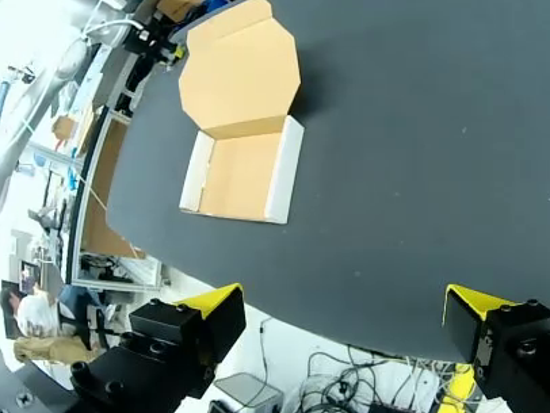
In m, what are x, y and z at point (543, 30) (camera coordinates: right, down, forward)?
(0.360, -0.247, 0.202)

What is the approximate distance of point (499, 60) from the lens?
246 mm

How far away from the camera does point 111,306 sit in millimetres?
2124

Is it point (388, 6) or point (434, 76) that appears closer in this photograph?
point (434, 76)

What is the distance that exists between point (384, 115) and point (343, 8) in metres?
0.263

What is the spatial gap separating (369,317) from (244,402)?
2.985 ft

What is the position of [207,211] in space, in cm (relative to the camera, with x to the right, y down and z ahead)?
(-11.7, 1.1, 48.7)

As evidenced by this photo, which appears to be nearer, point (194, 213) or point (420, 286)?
point (420, 286)

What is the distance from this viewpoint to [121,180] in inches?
30.57

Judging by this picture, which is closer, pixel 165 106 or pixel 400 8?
pixel 400 8

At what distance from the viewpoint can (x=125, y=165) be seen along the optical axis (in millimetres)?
779

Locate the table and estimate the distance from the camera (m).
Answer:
[469,107], 0.266 m

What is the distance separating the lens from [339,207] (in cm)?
34.5

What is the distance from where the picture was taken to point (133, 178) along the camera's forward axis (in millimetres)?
718

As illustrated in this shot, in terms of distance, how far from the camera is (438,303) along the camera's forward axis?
253 mm

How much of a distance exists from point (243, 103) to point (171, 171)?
27.4 cm

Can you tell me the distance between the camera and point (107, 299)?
6.316ft

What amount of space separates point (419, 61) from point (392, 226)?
0.760 ft

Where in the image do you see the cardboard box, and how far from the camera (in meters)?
[240,118], 0.419 meters
